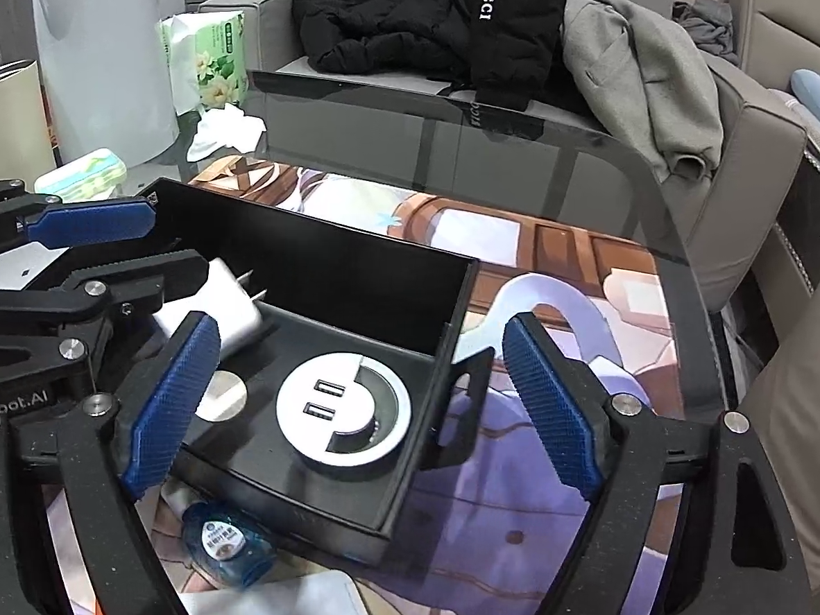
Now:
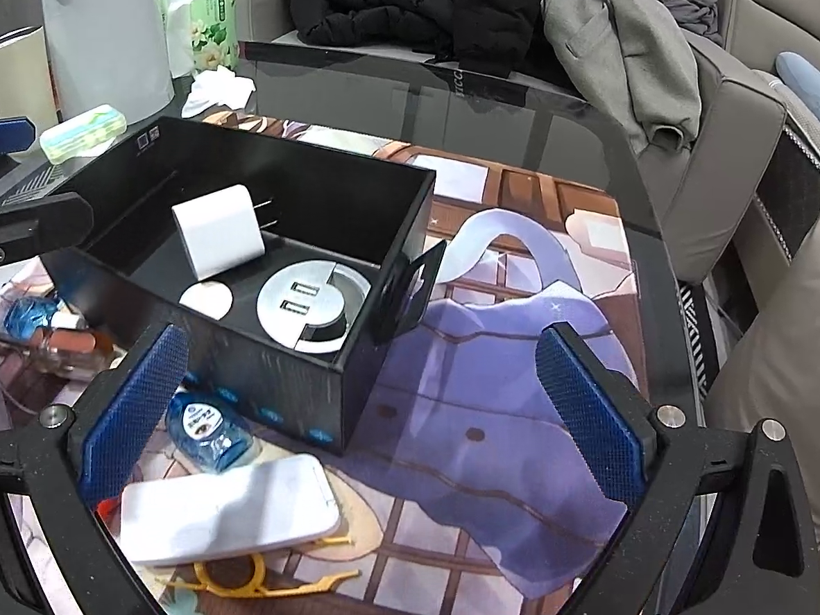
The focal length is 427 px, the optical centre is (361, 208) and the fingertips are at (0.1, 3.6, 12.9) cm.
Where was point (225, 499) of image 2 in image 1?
out of view
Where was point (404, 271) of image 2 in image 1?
[449, 378]
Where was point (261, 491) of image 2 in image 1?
[291, 609]
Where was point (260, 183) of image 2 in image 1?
[275, 260]
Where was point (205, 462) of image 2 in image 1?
[228, 576]
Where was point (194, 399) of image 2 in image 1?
[212, 514]
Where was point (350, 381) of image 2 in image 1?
[398, 505]
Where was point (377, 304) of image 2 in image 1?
[428, 426]
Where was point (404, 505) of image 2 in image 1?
[440, 614]
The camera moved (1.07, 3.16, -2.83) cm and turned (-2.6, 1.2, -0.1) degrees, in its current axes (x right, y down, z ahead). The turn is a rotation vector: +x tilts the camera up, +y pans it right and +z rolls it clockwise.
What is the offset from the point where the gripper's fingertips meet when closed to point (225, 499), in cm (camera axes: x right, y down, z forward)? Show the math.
Same point in image 1: out of view, so can't triangulate
Depth by eye ≈ 12.7 cm
Right of the camera ≈ -5.2 cm
Down from the camera ≈ 11.0 cm
Offset = (right, down, depth) - fingertips = (-5.2, 11.0, 12.7) - (0.1, 3.6, 12.9) = (-5.3, 7.4, -0.2) cm
If I closed now, would that point be between the fingertips? no
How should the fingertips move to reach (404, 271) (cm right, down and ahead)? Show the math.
Same point in image 1: (449, 378)
Lens distortion: too large to triangulate
Depth by eye ≈ 17.3 cm
Right of the camera = (x - centre x) * depth / focal length = (404 - 361) * 17.3 / 427 = 1.7 cm
Down from the camera = (y - centre y) * depth / focal length = (271 - 208) * 17.3 / 427 = 2.6 cm
Offset = (right, down, depth) - fingertips = (1.7, 2.6, 17.3) - (0.1, 3.6, 12.9) = (1.6, -1.0, 4.4) cm
If I closed now, would that point be between the fingertips? no
